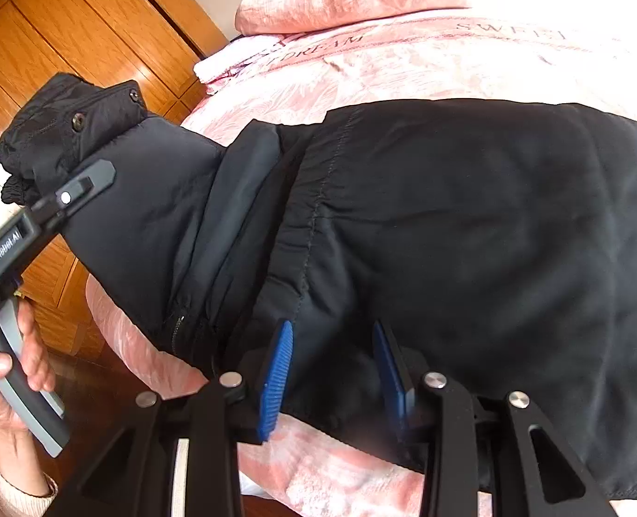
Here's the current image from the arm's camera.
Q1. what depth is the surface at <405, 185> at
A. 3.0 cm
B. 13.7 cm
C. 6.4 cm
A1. B

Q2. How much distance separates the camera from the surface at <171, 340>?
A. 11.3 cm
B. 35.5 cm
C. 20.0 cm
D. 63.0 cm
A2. C

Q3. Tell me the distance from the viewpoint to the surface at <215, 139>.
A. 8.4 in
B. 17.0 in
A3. B

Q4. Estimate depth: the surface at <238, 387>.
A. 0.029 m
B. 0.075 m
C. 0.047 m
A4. B

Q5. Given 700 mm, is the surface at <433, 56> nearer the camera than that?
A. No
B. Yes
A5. B

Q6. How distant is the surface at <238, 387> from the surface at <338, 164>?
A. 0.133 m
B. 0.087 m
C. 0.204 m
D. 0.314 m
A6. A

